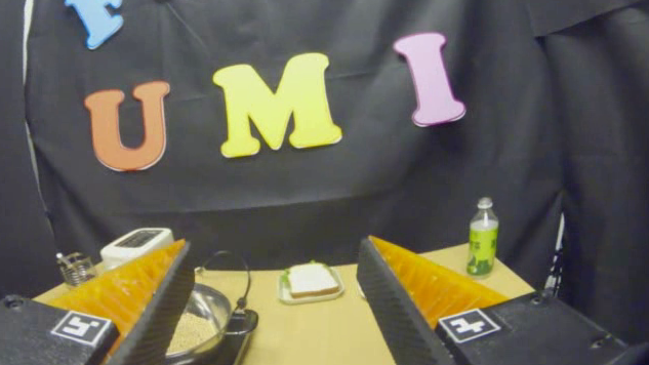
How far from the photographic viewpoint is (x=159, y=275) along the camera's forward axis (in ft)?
0.39

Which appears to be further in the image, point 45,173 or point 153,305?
point 45,173

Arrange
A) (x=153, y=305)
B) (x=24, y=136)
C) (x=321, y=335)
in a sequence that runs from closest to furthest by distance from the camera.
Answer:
1. (x=153, y=305)
2. (x=321, y=335)
3. (x=24, y=136)

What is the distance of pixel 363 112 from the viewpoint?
947 millimetres

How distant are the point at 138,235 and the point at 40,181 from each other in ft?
1.89

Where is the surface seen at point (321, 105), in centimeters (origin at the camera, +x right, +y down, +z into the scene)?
(-0.6, -25.7, 94.9)

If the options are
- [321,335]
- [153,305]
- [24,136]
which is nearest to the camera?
[153,305]

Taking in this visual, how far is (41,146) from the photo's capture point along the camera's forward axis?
0.87 metres

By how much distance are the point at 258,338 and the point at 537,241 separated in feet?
3.07

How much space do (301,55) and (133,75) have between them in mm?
560

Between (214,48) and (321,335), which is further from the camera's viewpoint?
(214,48)

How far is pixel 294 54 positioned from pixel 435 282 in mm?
948

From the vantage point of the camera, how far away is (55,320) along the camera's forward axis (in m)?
0.06

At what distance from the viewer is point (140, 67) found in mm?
887

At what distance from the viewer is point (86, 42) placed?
83.9 cm

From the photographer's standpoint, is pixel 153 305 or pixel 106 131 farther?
pixel 106 131

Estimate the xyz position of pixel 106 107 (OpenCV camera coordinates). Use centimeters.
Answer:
(-70.5, -25.0, 87.4)

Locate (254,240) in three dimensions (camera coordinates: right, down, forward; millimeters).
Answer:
(-207, 208, 994)

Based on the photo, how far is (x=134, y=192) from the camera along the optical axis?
0.94 m

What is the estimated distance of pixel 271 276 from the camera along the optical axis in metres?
0.86

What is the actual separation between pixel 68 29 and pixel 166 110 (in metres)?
0.59

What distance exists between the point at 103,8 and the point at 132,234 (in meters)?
0.90

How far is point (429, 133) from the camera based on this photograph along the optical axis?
940mm
